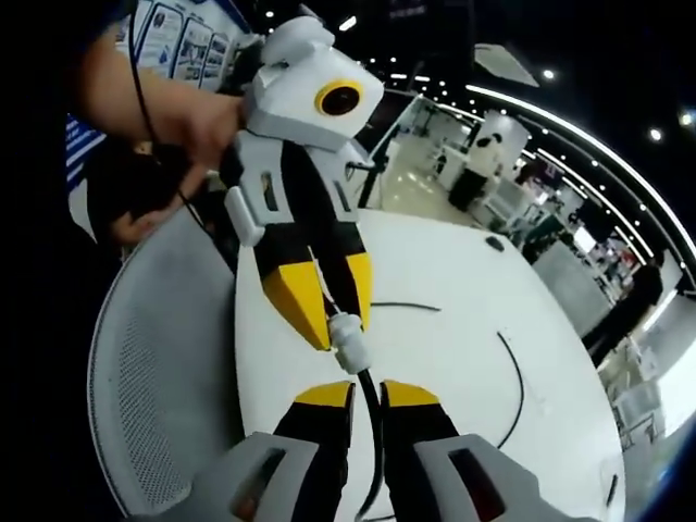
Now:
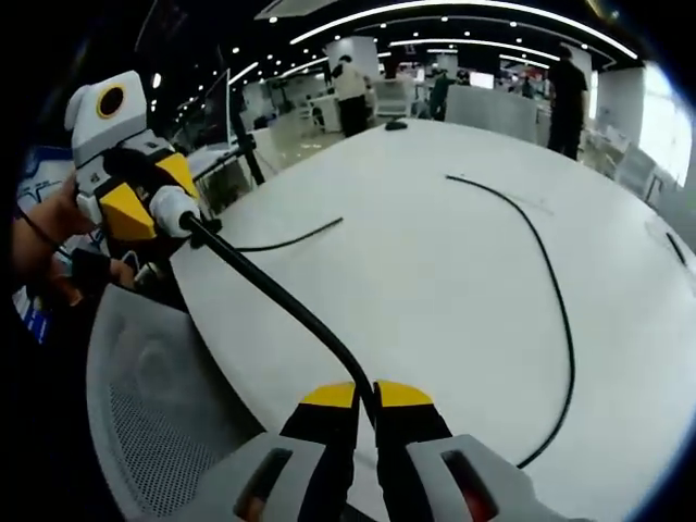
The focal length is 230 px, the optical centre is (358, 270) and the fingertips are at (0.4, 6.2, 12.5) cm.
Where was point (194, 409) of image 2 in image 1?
[196, 374]
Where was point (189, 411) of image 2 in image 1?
[192, 374]
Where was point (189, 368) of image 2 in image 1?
[211, 334]
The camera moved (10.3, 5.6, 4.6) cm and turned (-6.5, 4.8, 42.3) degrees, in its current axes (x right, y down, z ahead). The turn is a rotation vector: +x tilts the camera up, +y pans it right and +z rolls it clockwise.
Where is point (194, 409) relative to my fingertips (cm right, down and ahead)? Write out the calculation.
In image 1: (196, 374)
Lens distortion: too large to triangulate
Depth by eye ≈ 18.0 cm
Right of the camera ≈ -19.3 cm
Down from the camera ≈ 16.3 cm
From the fingertips = (right, down, depth) - fingertips = (-19.3, 16.3, 18.0) - (0.4, 6.2, 12.5) = (-19.7, 10.1, 5.5) cm
Between the fingers? no
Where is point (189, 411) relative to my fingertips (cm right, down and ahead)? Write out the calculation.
In image 1: (192, 374)
Lens distortion: too large to triangulate
Depth by eye ≈ 17.3 cm
Right of the camera ≈ -19.6 cm
Down from the camera ≈ 16.3 cm
From the fingertips = (right, down, depth) - fingertips = (-19.6, 16.3, 17.3) - (0.4, 6.2, 12.5) = (-20.0, 10.1, 4.8) cm
Between the fingers? no
